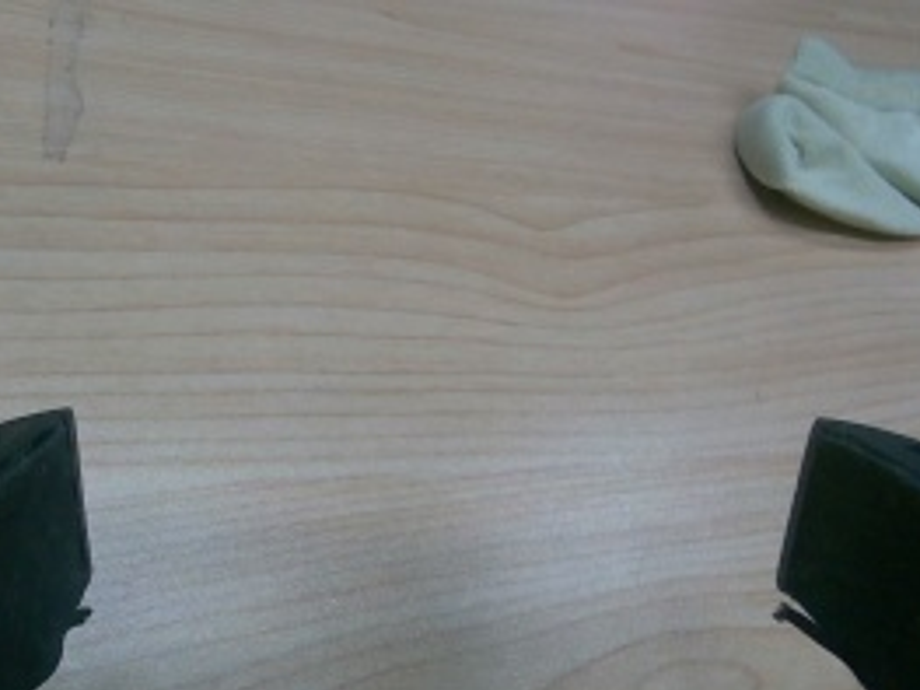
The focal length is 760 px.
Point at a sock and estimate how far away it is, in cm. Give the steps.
Pixel: (799, 155)
Edges: (745, 111), (886, 232)
Size in pixels = √((886 - 745)² + (232 - 111)²) = 186 px
Physical size ≈ 5.7 cm
Depth = focal length × physical size / size in pixels = 760 × 5.7 / 186 = 23.3 cm
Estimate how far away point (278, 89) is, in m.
0.217
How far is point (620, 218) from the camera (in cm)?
21.1
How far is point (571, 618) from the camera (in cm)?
13.3
